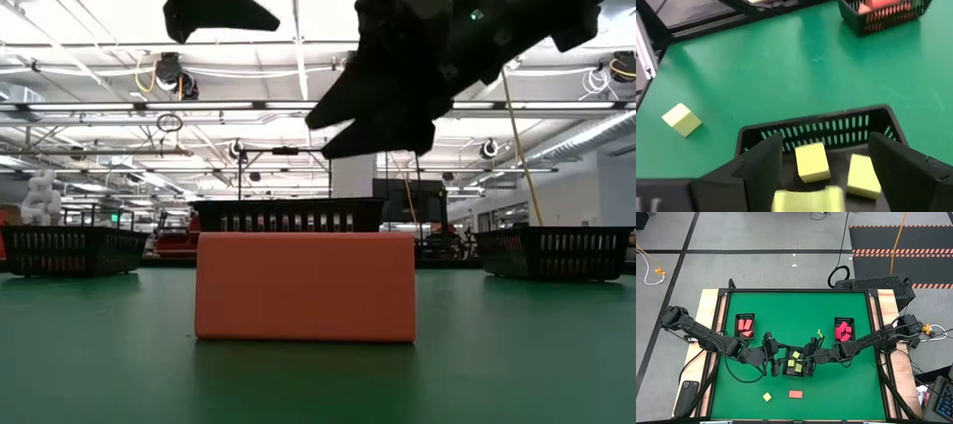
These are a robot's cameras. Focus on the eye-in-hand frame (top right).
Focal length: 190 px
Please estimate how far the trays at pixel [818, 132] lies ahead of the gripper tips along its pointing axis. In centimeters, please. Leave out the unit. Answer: 8
